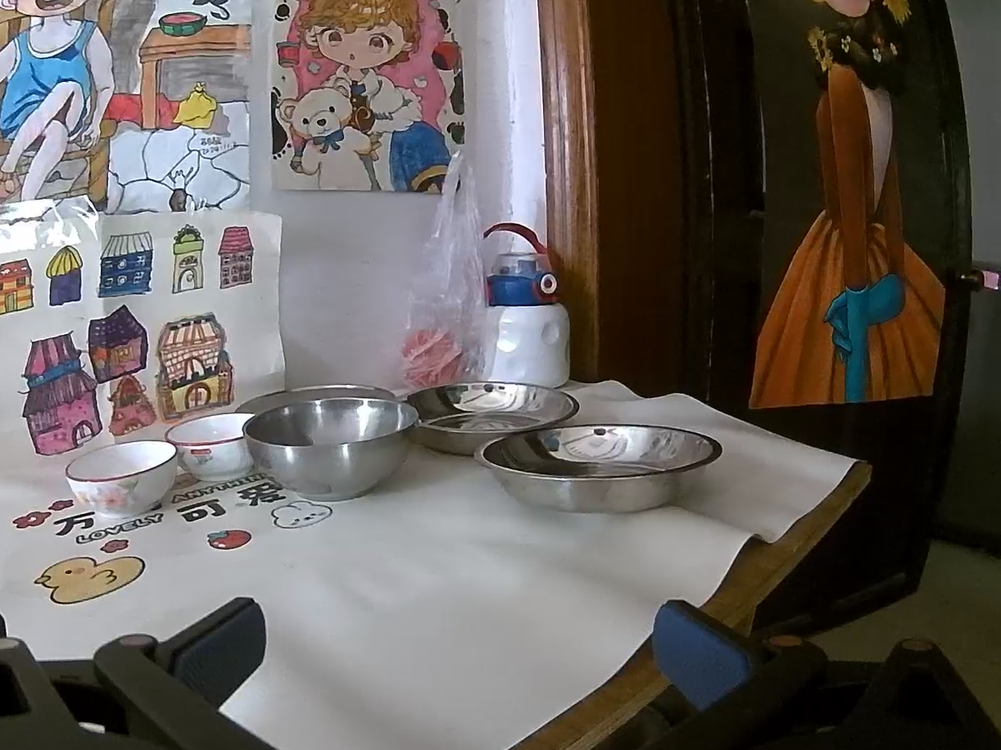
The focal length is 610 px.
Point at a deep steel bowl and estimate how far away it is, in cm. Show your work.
Pixel: (595, 485)
Edge pixels: (492, 473), (707, 465)
Span in the image = √((707 - 492)² + (473 - 465)²) = 215 px
Actual span ≈ 13.5 cm
Depth = focal length × actual span / span in the image = 610 × 13.5 / 215 = 38.3 cm
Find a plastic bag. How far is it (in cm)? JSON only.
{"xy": [441, 348], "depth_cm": 68.2}
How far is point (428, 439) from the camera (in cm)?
51.5
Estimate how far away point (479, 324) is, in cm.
67.0
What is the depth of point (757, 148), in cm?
79.4
